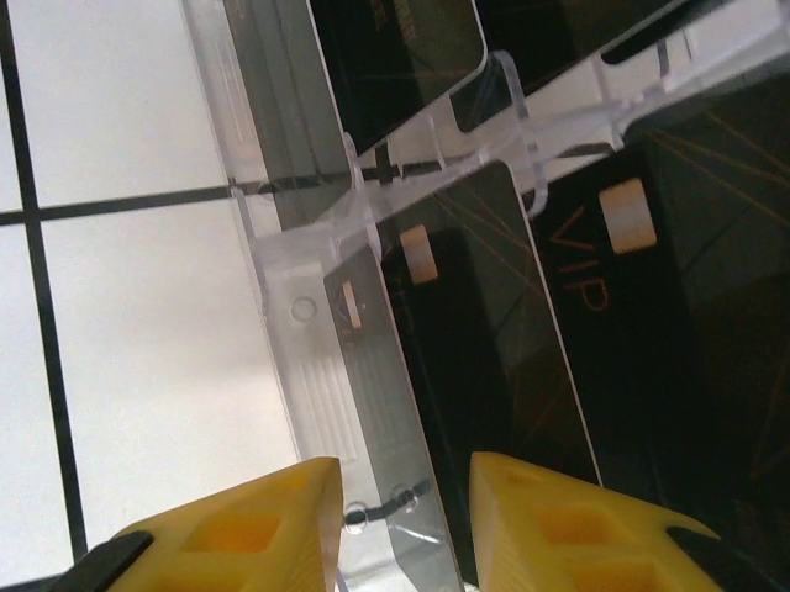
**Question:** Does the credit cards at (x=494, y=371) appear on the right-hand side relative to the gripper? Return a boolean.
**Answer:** true

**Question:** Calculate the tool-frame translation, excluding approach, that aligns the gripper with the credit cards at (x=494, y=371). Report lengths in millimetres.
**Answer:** right: 16 millimetres, then up: 21 millimetres

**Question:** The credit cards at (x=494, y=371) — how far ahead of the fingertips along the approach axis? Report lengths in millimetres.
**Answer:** 6 millimetres

